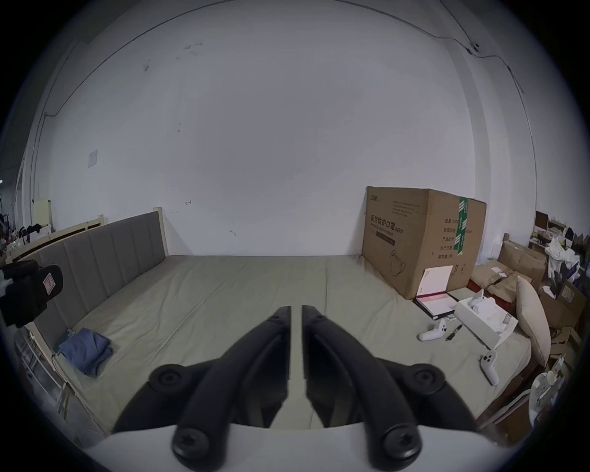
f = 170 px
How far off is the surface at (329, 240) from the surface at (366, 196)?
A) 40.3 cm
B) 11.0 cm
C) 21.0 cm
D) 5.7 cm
A
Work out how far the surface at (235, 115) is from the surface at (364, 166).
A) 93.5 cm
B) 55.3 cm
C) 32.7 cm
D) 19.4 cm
A
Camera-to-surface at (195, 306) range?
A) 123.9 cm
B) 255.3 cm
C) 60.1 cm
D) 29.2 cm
C
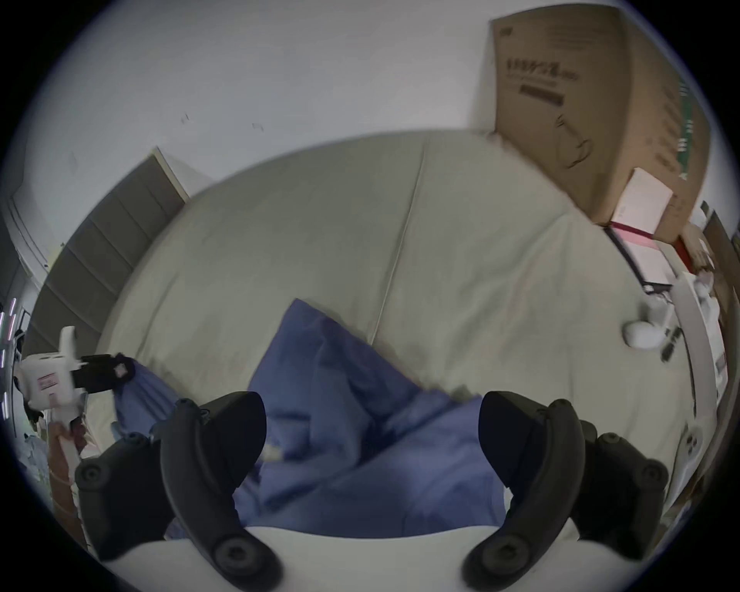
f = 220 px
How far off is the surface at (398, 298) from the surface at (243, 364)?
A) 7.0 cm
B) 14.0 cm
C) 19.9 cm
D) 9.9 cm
C
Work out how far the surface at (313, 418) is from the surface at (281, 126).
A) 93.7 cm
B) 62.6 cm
A
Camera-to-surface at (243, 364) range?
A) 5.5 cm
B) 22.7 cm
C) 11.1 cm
B
